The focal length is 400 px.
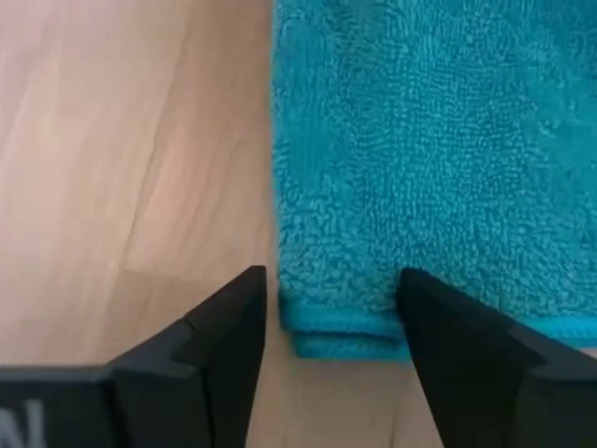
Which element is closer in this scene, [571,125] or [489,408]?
[489,408]

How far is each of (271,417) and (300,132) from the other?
3.12 inches

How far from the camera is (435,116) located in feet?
0.413

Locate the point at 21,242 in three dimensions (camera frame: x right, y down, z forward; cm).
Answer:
(-7.7, 0.5, 11.1)

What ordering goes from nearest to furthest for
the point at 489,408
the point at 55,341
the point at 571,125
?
the point at 489,408 < the point at 55,341 < the point at 571,125

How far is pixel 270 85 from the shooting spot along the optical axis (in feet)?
0.414

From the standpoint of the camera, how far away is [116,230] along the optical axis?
11.2 centimetres

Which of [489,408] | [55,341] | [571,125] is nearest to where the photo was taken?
[489,408]

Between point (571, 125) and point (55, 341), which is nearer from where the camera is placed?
point (55, 341)

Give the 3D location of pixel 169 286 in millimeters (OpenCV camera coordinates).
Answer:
(-34, 17, 108)

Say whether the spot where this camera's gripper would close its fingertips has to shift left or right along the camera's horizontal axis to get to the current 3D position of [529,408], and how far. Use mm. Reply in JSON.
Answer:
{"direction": "right", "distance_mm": 23}

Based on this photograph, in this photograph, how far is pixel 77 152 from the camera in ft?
0.390

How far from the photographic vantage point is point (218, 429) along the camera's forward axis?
0.233 ft

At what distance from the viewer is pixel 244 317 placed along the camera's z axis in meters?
0.085

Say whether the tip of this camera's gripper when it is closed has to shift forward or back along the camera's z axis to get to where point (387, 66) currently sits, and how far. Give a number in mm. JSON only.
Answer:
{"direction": "forward", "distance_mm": 20}

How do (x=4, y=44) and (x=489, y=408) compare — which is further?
(x=4, y=44)

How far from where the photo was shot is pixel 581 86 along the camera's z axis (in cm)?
13.2

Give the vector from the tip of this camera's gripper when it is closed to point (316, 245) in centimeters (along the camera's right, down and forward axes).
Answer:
(-0.5, -1.3, 0.4)

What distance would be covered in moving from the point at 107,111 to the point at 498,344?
12.0cm

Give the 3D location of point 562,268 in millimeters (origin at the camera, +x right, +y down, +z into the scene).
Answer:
(75, 13, 115)

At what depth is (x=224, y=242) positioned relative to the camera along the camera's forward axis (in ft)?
0.368

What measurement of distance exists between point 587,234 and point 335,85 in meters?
0.087

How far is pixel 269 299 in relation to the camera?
11.1cm

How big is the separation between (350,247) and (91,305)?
0.234ft

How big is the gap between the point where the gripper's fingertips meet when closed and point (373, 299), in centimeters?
1.0
